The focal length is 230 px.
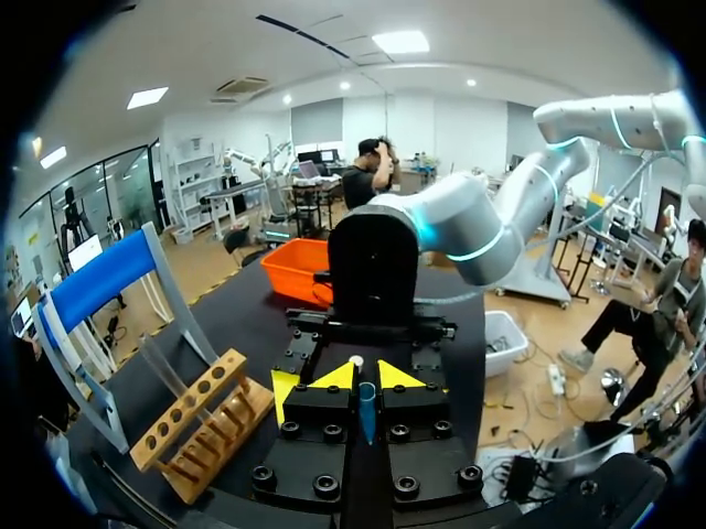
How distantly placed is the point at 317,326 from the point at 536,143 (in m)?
5.604

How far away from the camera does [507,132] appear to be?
3.513 meters

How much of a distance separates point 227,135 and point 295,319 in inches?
218.57

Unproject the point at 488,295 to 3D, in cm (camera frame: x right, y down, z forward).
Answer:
(104.7, 16.9, 179.3)

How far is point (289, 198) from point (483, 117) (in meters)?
4.168

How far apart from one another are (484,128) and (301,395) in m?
5.372

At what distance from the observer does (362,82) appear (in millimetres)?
3280

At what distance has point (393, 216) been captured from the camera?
156 mm

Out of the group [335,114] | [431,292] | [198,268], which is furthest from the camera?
[335,114]

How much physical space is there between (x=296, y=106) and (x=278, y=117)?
546 millimetres

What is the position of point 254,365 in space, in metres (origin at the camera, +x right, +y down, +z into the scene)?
(-0.197, 0.160, 0.365)

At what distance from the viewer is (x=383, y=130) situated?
178.50 inches

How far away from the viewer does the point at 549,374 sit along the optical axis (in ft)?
3.370

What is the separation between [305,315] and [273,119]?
6494mm

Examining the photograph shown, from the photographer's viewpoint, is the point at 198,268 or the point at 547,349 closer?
the point at 547,349

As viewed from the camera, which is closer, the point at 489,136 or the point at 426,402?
the point at 426,402

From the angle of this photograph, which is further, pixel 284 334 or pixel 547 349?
pixel 547 349

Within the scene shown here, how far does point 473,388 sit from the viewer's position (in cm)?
31.7

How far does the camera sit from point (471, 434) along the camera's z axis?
247mm

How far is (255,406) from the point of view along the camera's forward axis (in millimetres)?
280

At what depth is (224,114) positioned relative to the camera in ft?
11.304

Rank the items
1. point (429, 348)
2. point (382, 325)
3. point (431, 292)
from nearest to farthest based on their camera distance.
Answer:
point (429, 348), point (382, 325), point (431, 292)

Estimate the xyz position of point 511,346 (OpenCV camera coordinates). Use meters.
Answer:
(0.814, 0.393, 1.077)
